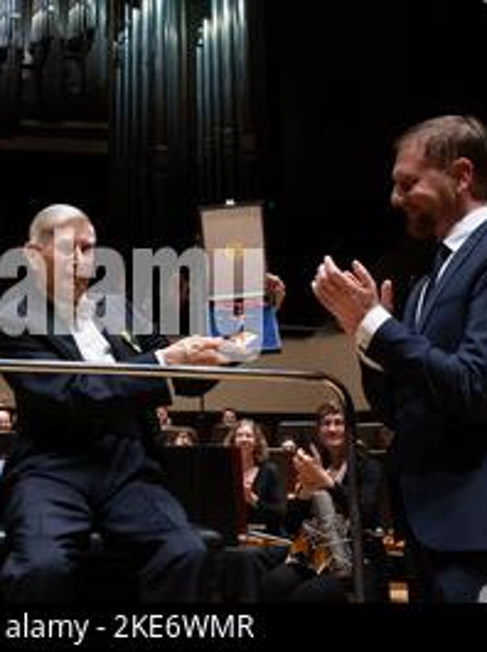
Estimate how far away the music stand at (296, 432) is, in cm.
688.3
